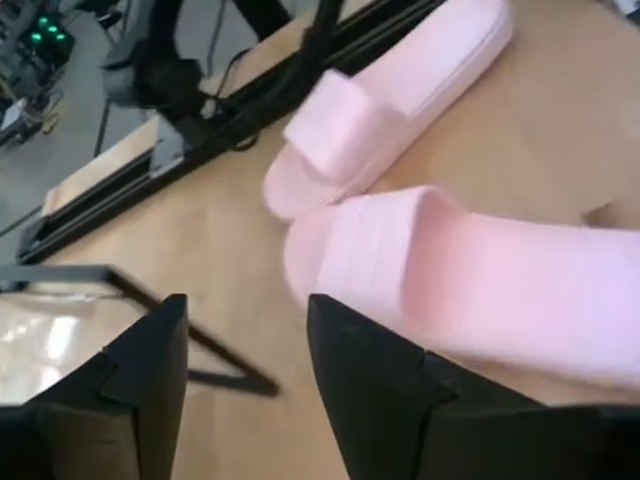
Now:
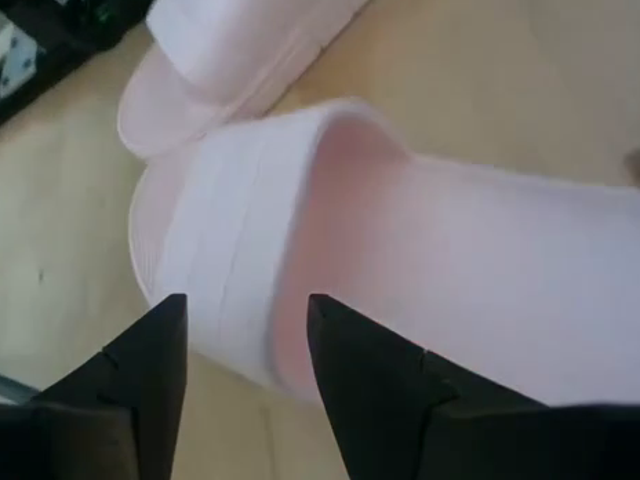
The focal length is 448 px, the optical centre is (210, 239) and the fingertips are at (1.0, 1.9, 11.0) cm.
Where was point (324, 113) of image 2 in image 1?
[419, 193]
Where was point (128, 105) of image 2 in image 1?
[270, 183]
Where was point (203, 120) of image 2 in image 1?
[328, 194]
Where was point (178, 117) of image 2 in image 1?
[310, 192]
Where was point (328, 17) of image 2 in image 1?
[406, 135]
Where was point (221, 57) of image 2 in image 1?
[344, 157]
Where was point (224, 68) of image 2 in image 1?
[345, 164]
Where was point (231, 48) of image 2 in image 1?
[350, 153]
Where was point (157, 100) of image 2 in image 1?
[294, 180]
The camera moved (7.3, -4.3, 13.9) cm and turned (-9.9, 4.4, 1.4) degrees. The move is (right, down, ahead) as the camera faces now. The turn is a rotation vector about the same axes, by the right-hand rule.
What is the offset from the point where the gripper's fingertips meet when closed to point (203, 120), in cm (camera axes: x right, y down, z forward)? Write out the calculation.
Same point in image 1: (328, 194)
Lens distortion: small
Corrected for the turn = (328, 194) rotated by (9.9, -4.4, -1.4) degrees = (293, 113)
Parallax in x = 293 - 203 = 90 px
Pixels from centre = 293 - 210 = 83 px
Depth = (focal length × move right - pixels from centre × move ahead) / parallax = (448 × 7.3 - 83 × 13.9) / 90 = (3270.4 - 1153.7) / 90 = 2116.7 / 90 = 23.5 cm
Right of the camera = (x - centre x) × depth / focal length = (203 - 210) × 23.5 / 448 = -0.4 cm
Down from the camera = (y - centre y) × depth / focal length = (120 - 239) × 23.5 / 448 = -6.2 cm
Offset = (right, down, depth) - fingertips = (-0.4, -6.2, 23.5) - (1.0, 1.9, 11.0) = (-1.4, -8.1, 12.5) cm
Is that point where the fingertips would close? no
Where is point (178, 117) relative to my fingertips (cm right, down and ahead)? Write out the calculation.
Same point in image 1: (310, 192)
Lens distortion: small
Corrected for the turn = (310, 192) rotated by (9.9, -4.4, -1.4) degrees = (275, 111)
Parallax in x = 275 - 178 = 97 px
Pixels from centre = 275 - 210 = 65 px
Depth = (focal length × move right - pixels from centre × move ahead) / parallax = (448 × 7.3 - 65 × 13.9) / 97 = (3270.4 - 903.5) / 97 = 2366.9 / 97 = 24.4 cm
Right of the camera = (x - centre x) × depth / focal length = (178 - 210) × 24.4 / 448 = -1.7 cm
Down from the camera = (y - centre y) × depth / focal length = (117 - 239) × 24.4 / 448 = -6.6 cm
Offset = (right, down, depth) - fingertips = (-1.7, -6.6, 24.4) - (1.0, 1.9, 11.0) = (-2.7, -8.5, 13.4) cm
Is that point where the fingertips would close? no
